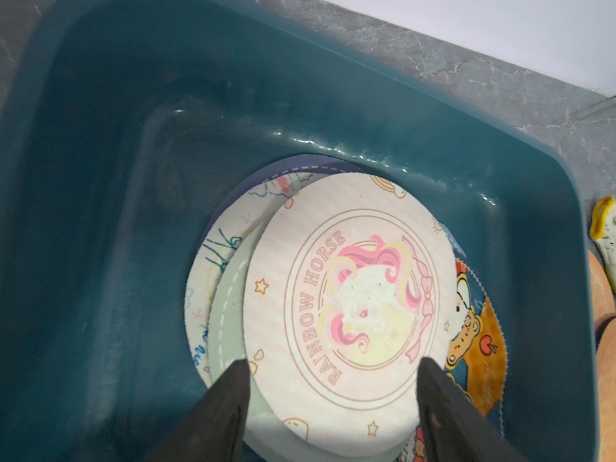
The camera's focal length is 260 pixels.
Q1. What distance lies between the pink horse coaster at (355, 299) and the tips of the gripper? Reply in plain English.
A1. Straight-line range from the fingertips to the pink horse coaster at (355, 299): 8.6cm.

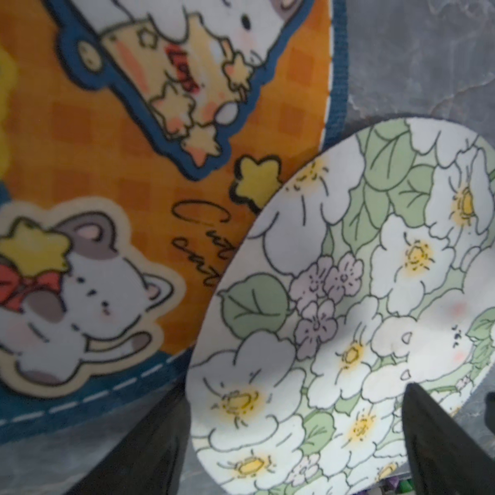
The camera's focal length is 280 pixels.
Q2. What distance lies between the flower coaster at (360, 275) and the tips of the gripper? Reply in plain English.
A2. Straight-line range from the fingertips to the flower coaster at (360, 275): 4.9cm.

